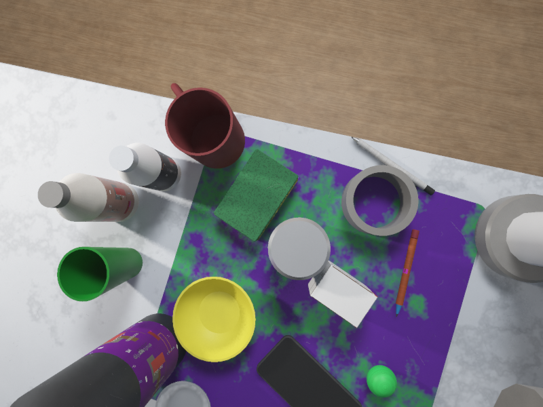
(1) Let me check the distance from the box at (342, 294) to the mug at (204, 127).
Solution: approx. 31.5 cm
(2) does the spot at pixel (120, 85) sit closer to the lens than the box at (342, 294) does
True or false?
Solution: false
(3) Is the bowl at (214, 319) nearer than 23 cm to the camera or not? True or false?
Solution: false
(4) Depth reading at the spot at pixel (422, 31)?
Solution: approx. 143.0 cm
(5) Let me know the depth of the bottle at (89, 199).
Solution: approx. 41.5 cm
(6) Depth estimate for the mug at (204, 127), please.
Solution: approx. 52.4 cm
